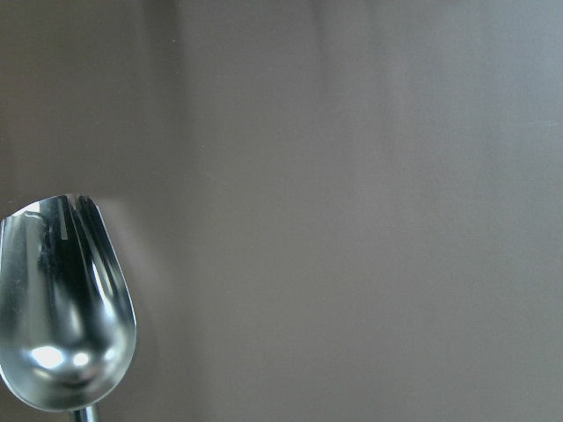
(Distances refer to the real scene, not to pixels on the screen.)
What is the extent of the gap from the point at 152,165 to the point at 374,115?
0.573 feet

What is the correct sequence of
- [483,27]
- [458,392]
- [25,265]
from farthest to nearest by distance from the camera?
1. [458,392]
2. [483,27]
3. [25,265]

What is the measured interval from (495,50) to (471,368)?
10.08 inches

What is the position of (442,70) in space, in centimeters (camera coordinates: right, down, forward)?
(12.3, -10.8, 31.4)

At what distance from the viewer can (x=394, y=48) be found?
31.1cm

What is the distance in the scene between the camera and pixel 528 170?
0.324 metres

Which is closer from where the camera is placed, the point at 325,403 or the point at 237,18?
the point at 237,18

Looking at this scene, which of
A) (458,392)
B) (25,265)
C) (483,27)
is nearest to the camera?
(25,265)

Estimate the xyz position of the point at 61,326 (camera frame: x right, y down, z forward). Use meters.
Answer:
(-0.158, 0.083, 0.289)

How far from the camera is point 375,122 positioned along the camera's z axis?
1.034 ft

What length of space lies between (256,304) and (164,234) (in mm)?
90

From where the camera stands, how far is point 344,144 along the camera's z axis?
31.6 cm

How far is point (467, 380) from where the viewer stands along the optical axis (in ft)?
1.101

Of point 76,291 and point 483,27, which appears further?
point 483,27

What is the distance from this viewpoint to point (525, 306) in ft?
1.091

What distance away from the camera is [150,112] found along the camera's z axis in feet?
1.008

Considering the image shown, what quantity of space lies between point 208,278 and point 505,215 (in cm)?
24.1

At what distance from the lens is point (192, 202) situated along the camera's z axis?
1.030 ft

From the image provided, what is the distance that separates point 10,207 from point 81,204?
5.8 cm

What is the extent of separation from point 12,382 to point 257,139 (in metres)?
0.240

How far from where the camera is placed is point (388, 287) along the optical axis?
32.6 cm

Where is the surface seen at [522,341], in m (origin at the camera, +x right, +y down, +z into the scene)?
(0.198, 0.109, 0.335)

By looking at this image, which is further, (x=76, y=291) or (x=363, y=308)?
(x=363, y=308)
